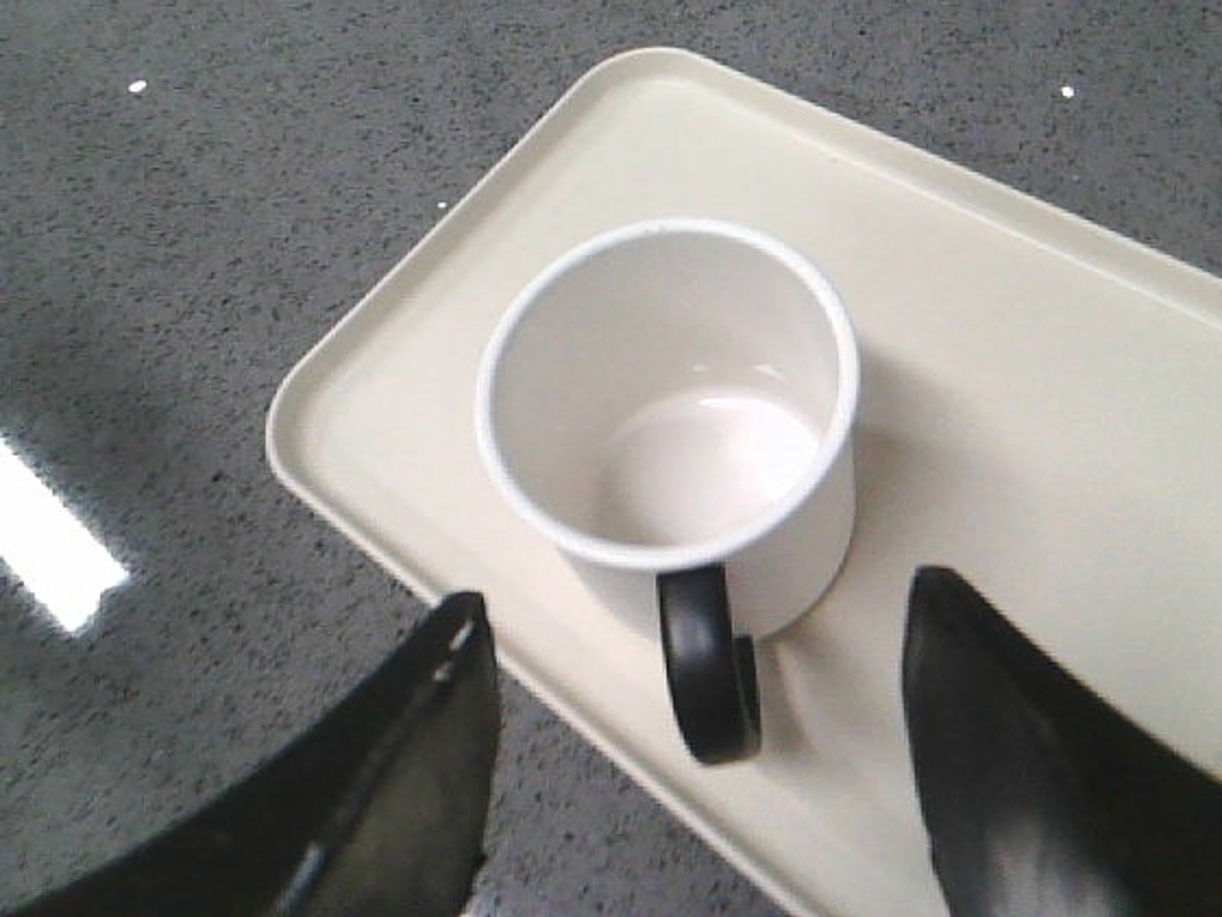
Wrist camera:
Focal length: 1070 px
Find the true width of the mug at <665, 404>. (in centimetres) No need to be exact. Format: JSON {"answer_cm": 8}
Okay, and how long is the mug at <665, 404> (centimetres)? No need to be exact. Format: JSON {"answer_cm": 12}
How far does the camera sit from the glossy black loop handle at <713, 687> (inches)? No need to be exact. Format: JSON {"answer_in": 9}
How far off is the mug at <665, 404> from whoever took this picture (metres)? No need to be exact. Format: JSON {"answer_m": 0.35}
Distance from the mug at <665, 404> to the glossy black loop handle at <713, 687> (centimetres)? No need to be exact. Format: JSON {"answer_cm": 13}
